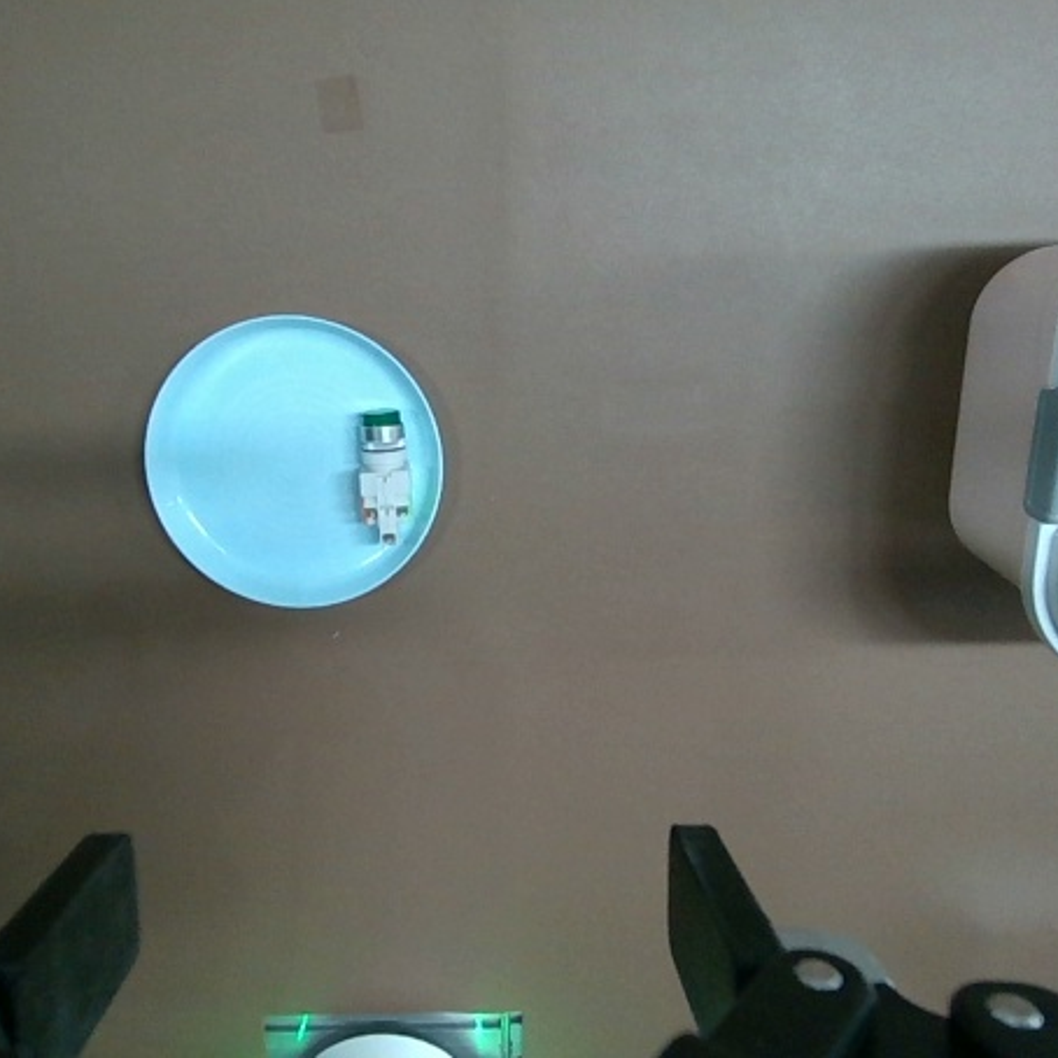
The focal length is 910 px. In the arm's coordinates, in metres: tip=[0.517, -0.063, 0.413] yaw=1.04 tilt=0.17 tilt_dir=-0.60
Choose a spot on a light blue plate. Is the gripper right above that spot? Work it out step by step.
Light blue plate: pixel (252, 429)
Going straight down, the gripper lands at: (455, 434)
Error right in the picture ≈ -0.127 m
Error up in the picture ≈ 0.005 m
Picture right, in the arm's axes = (cos(yaw), sin(yaw)) = (cos(1.04), sin(1.04)) = (0.506, 0.862)
Picture up, in the arm's axes = (-sin(yaw), cos(yaw)) = (-0.862, 0.506)
Move = error right × picture right + error up × picture up = -0.127 × (0.506, 0.862) + 0.005 × (-0.862, 0.506) = (-0.069, -0.107) m
New position = tip + move = (0.517, -0.063) + (-0.069, -0.107) = (0.448, -0.170) m
Length of the move = √((-0.069)² + (-0.107)²) = 0.127 m
Lined up (within 0.02 m)? 0.127 ≥ 0.02, so no
